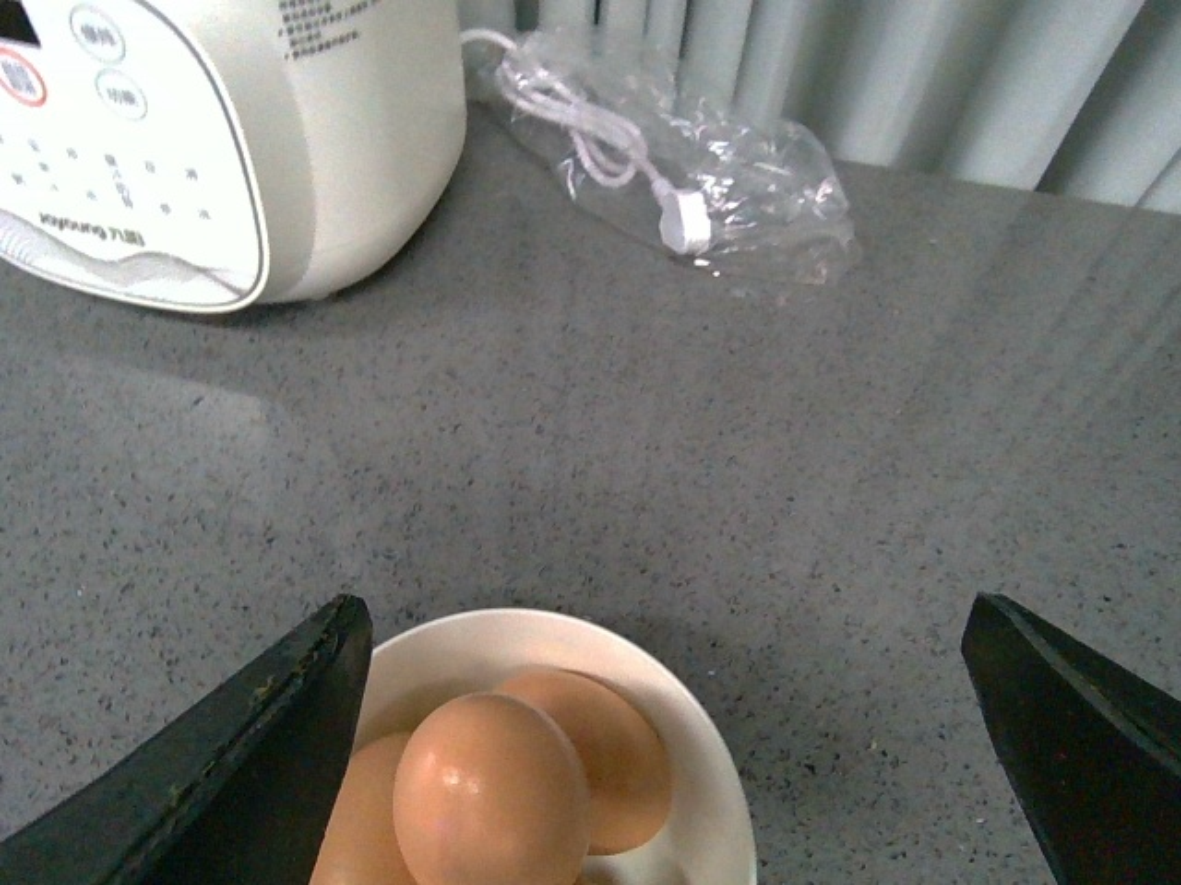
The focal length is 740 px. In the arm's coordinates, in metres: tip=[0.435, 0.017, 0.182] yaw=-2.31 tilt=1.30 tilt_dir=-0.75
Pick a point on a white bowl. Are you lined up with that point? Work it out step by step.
White bowl: pixel (445, 659)
Spot straight below the gripper: (602, 816)
Offset right in the picture ≈ -0.042 m
Offset up in the picture ≈ 0.047 m
Picture right, in the arm's axes = (cos(yaw), sin(yaw)) = (cos(-2.31), sin(-2.31)) = (-0.674, -0.739)
Picture up, in the arm's axes = (-sin(yaw), cos(yaw)) = (0.739, -0.674)
Move = offset right · picture right + offset up · picture up = -0.042 · (-0.674, -0.739) + 0.047 · (0.739, -0.674) = (0.063, -0.001) m
Target = tip + move = (0.435, 0.017) + (0.063, -0.001) = (0.498, 0.016) m
Length of the move = √(0.063² + (-0.001)²) = 0.063 m
Lined up (within 0.02 m)? 0.063 ≥ 0.02, so no
